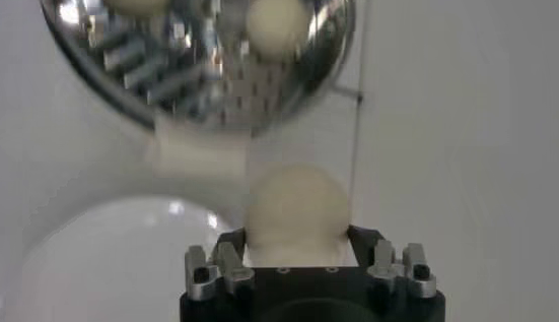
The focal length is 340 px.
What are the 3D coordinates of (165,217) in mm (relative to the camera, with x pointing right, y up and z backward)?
(-153, -77, -453)

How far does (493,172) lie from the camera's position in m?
0.421

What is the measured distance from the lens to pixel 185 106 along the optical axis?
34.7cm

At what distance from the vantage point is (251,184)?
0.525 m

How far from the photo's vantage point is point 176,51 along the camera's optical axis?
345mm

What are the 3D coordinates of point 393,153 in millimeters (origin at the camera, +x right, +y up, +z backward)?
(190, 12, -557)

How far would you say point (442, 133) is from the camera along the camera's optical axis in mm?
487

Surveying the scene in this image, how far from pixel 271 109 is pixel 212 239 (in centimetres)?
21.3

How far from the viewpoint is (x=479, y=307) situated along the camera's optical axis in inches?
16.01

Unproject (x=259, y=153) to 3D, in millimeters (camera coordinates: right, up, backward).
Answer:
(-32, 11, -535)

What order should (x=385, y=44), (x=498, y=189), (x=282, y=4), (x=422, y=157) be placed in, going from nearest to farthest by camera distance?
(x=282, y=4), (x=498, y=189), (x=422, y=157), (x=385, y=44)

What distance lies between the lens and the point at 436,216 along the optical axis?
1.553 ft

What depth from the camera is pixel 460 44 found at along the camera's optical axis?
0.485 m

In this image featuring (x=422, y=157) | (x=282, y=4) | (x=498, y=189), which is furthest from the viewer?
(x=422, y=157)

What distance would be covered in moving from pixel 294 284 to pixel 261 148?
0.393 metres

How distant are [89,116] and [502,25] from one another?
1.830 feet

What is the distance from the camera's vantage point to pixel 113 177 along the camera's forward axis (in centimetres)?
44.3

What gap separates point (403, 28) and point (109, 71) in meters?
0.487

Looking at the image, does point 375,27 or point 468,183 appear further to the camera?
point 375,27

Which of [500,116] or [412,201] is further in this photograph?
[412,201]

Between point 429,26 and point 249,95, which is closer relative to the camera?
point 249,95

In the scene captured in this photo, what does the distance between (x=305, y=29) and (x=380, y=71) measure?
0.286 meters

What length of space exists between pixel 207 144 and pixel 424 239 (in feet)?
1.181
